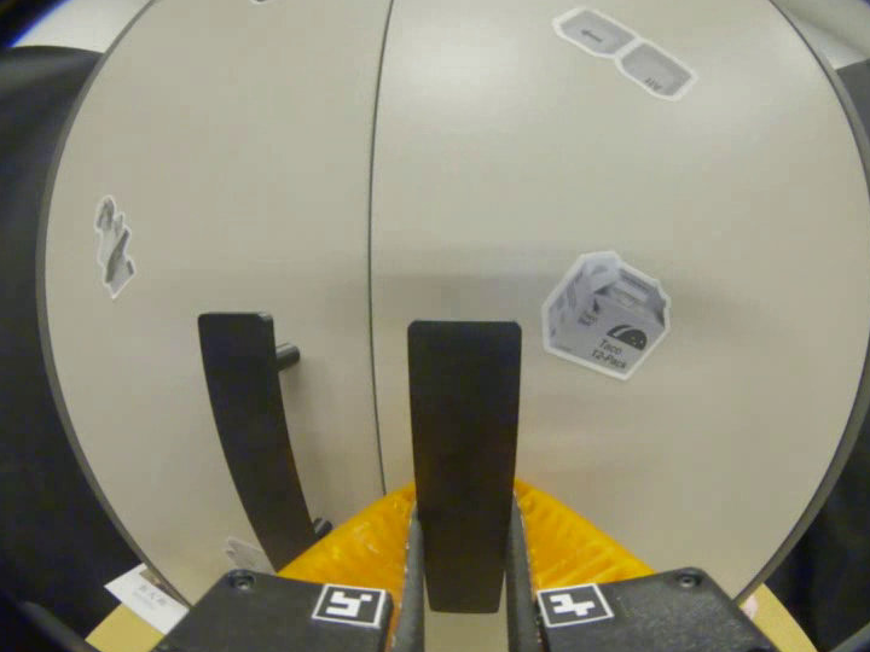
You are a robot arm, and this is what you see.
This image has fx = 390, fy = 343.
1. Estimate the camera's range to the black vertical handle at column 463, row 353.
4.0 in, roughly.
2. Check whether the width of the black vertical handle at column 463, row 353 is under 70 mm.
Yes
